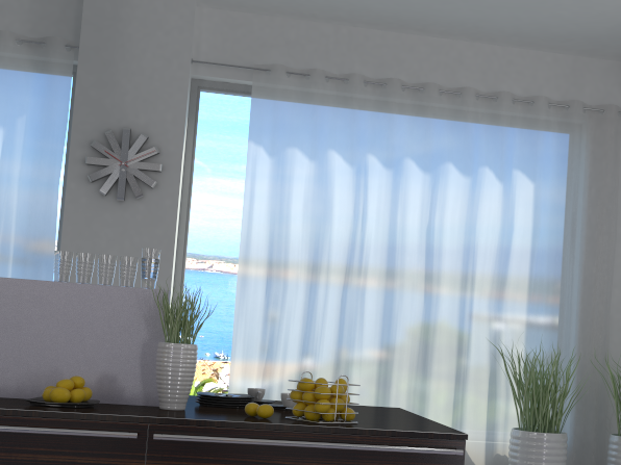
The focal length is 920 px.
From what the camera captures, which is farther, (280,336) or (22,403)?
(280,336)

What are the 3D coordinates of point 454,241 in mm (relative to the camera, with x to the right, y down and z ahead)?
(1060, 68, 6737)

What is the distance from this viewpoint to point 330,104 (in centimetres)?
681

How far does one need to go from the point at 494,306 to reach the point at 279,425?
3.87 metres

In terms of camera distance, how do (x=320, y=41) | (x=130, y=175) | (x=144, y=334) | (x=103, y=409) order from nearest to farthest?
1. (x=103, y=409)
2. (x=144, y=334)
3. (x=130, y=175)
4. (x=320, y=41)

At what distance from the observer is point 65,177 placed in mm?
6737

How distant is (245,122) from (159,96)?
0.66m

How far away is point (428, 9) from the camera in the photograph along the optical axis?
21.2 feet

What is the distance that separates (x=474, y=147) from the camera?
6.83 metres

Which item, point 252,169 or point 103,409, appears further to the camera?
point 252,169

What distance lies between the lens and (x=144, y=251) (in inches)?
143

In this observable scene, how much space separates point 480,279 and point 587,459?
1.56 m

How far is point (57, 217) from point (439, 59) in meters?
3.01

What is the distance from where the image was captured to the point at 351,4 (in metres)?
6.51

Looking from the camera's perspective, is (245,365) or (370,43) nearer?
(245,365)

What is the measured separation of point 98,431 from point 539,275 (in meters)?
4.48

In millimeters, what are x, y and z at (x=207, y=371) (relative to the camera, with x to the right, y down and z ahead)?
(-736, 1006, 6686)

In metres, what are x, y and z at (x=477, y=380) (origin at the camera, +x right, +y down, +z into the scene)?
(1.22, 1.08, 6.65)

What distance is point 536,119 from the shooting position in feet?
22.6

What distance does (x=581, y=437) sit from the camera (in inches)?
263

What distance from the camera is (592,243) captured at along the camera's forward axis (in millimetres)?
6860

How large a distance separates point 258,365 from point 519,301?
1974mm

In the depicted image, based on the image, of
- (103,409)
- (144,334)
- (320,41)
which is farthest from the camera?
(320,41)
